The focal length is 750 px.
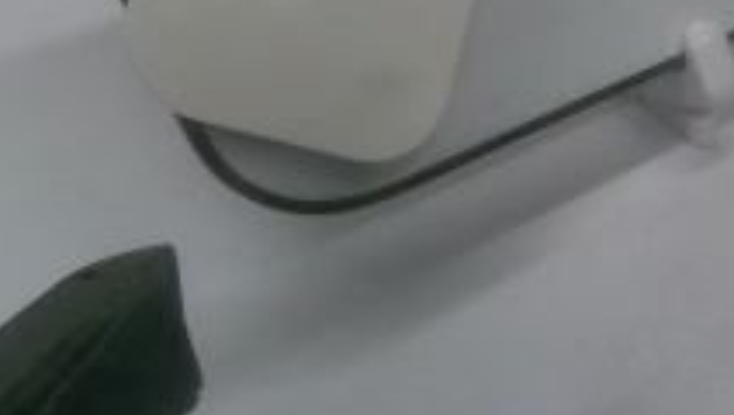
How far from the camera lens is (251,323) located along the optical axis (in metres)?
0.189

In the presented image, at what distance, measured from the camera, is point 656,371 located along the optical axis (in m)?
0.166

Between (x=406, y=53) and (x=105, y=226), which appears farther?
(x=105, y=226)

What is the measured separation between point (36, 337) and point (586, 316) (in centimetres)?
13.4

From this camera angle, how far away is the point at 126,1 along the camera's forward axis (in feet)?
0.520

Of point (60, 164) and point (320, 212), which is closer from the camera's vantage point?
point (320, 212)

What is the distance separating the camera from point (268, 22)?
0.162m

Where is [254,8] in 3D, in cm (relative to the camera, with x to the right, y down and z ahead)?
(-2.3, -4.1, 16.1)

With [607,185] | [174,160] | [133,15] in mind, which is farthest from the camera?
[174,160]

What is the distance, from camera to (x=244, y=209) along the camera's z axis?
0.707 feet

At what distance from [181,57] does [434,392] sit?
91 millimetres

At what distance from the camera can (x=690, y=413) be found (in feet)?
0.520

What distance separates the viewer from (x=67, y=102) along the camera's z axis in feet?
0.845

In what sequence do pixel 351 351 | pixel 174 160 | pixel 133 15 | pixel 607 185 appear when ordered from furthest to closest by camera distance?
1. pixel 174 160
2. pixel 607 185
3. pixel 351 351
4. pixel 133 15

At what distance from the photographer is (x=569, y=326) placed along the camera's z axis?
17.7 cm

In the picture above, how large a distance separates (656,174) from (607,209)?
0.065 ft

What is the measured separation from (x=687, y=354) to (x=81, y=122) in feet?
0.635

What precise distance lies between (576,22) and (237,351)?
0.117 meters

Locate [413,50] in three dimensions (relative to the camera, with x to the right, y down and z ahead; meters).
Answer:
(0.011, -0.035, 0.167)

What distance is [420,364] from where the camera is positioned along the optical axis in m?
0.175

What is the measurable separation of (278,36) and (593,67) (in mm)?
82

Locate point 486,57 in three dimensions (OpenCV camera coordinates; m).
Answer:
(0.029, -0.037, 0.182)
